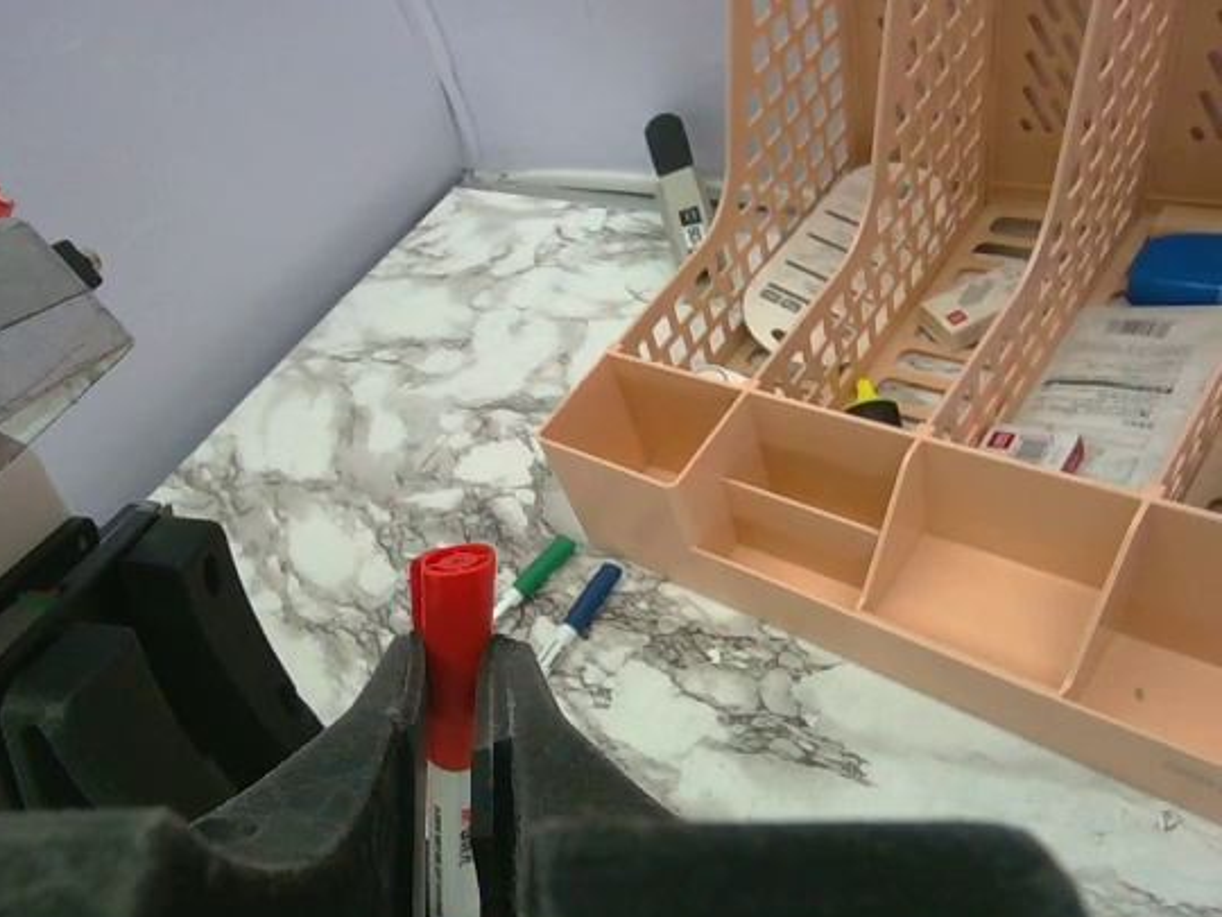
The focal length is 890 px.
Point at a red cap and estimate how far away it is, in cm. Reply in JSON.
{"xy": [455, 578], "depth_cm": 13.4}
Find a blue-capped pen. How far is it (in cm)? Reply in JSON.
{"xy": [584, 610], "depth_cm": 46.3}
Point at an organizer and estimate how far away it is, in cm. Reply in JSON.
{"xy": [1044, 134], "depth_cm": 48.4}
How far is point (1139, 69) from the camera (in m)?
0.392
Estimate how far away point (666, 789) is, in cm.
40.0
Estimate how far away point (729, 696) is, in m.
0.415
